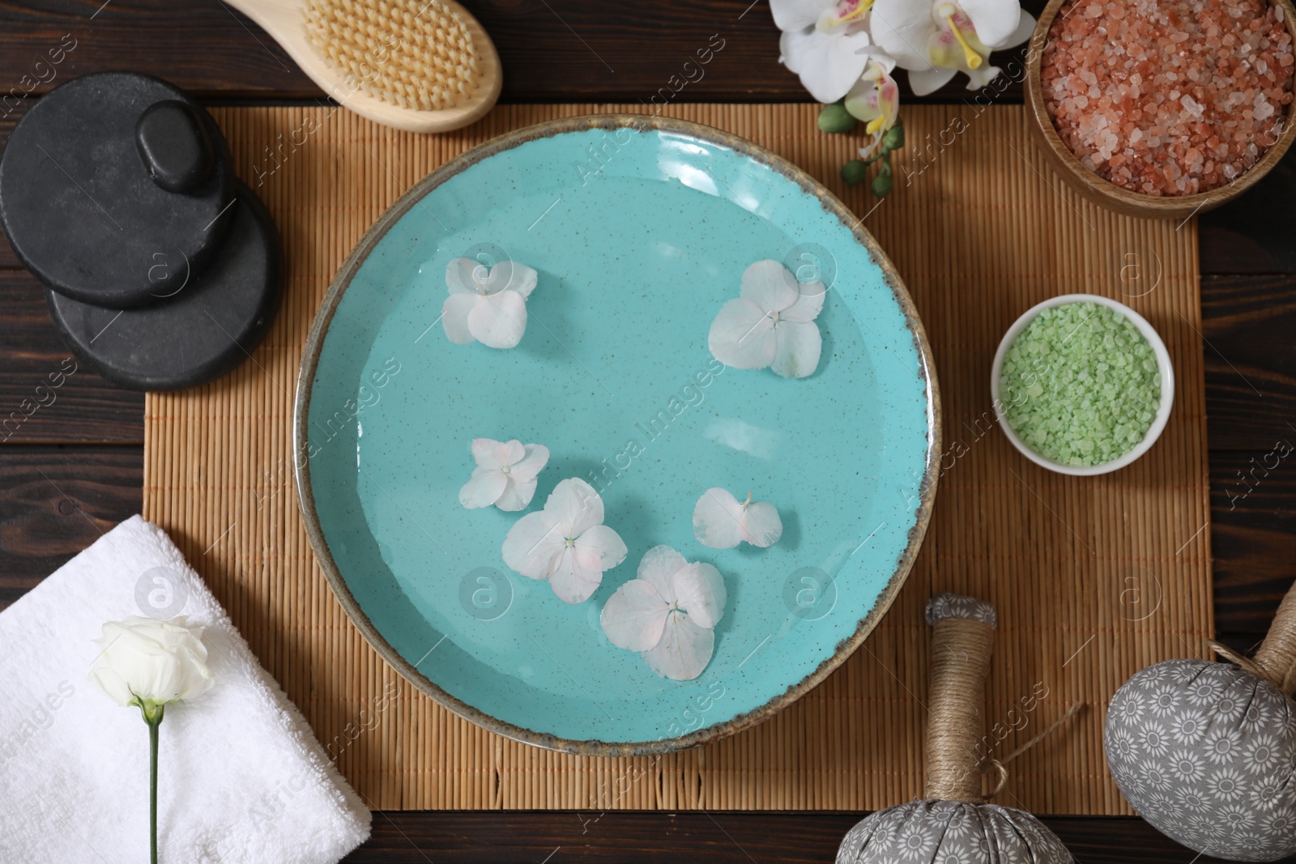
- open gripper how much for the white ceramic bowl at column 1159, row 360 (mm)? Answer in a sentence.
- The white ceramic bowl at column 1159, row 360 has a width of 75mm.
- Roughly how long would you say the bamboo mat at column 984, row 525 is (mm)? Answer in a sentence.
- Judging from the image, the bamboo mat at column 984, row 525 is about 466mm long.
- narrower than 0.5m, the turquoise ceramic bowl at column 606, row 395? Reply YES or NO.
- YES
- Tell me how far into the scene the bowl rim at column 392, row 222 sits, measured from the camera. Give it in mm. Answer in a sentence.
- The bowl rim at column 392, row 222 appears at a camera distance of 450mm.
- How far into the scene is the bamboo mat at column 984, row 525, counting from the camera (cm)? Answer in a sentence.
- Seen from the camera, the bamboo mat at column 984, row 525 lies at a depth of 49.7cm.
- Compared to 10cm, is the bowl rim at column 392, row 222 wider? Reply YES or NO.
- YES
